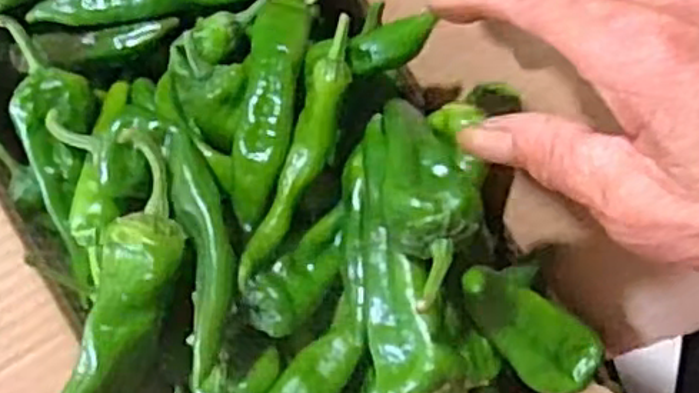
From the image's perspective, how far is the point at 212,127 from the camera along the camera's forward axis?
34.2 cm

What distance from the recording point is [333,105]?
329mm

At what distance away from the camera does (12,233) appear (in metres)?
0.359

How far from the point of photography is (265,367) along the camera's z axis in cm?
33.9

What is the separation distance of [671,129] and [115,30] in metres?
0.234

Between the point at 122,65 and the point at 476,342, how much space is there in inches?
7.52

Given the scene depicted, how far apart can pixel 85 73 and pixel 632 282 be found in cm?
24.0

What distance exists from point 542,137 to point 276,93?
0.110m

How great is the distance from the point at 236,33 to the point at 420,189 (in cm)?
11.4

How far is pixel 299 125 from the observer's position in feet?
1.094

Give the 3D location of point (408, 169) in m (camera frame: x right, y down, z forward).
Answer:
(0.020, -0.010, 0.302)

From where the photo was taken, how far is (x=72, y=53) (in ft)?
1.176

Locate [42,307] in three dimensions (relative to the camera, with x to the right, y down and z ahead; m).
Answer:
(-0.128, 0.046, 0.353)

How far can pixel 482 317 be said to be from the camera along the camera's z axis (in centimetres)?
32.9

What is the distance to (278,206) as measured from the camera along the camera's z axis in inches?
12.84

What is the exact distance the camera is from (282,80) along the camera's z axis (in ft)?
1.081

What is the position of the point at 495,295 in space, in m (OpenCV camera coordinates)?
(0.054, 0.036, 0.326)
